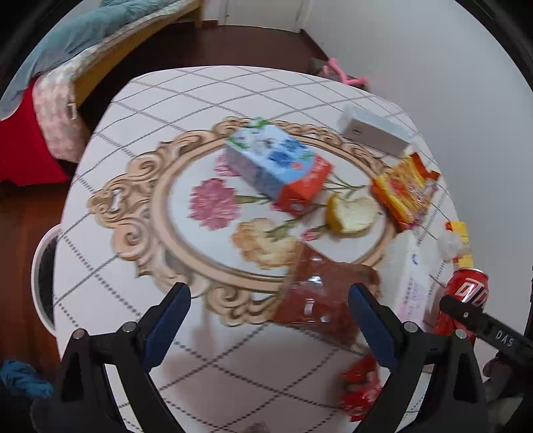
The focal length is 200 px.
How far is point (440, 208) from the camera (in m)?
0.235
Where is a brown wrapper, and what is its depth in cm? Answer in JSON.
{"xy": [316, 299], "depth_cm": 14.0}
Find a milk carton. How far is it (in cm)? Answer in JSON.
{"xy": [276, 166], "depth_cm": 15.6}
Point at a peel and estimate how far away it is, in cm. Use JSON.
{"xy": [352, 213], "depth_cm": 18.3}
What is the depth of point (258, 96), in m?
0.235
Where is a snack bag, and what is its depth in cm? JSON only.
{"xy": [404, 193], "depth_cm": 19.8}
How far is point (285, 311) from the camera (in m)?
0.143
